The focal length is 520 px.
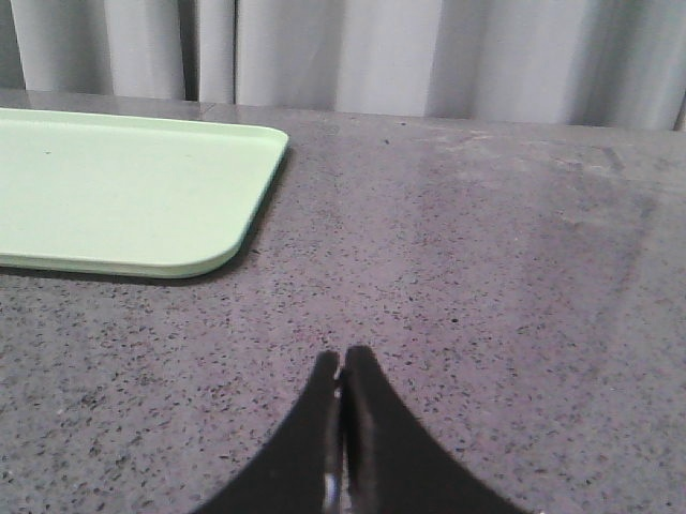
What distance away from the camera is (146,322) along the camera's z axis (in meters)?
0.25

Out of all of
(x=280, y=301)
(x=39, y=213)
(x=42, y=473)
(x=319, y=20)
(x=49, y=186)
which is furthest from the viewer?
(x=319, y=20)

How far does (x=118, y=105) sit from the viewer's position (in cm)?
60.4

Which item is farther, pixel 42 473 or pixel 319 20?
pixel 319 20

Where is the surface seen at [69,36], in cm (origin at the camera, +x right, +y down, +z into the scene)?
(-33.0, -24.9, 63.1)

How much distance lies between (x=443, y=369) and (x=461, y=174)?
258 millimetres

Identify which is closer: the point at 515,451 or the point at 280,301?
the point at 515,451

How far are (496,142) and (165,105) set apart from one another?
0.38 metres

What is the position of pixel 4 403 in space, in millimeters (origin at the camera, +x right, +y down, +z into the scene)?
(-128, 59, 198)

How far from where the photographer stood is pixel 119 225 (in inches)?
12.99

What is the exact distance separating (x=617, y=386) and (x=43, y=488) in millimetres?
217

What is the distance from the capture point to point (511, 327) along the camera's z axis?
0.833 ft

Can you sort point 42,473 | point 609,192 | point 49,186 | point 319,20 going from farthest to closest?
1. point 319,20
2. point 609,192
3. point 49,186
4. point 42,473

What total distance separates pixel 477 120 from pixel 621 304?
38.5cm

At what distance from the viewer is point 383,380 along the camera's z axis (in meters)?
0.09

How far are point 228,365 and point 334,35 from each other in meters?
0.47

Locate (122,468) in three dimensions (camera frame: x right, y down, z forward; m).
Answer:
(-0.074, 0.074, 0.176)

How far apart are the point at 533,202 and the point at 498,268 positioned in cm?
11.4

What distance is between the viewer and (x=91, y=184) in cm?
38.6

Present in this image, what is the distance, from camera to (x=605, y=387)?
8.65 inches

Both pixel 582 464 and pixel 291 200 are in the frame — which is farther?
pixel 291 200

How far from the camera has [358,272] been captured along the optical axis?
0.29m

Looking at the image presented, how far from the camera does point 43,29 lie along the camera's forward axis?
626mm
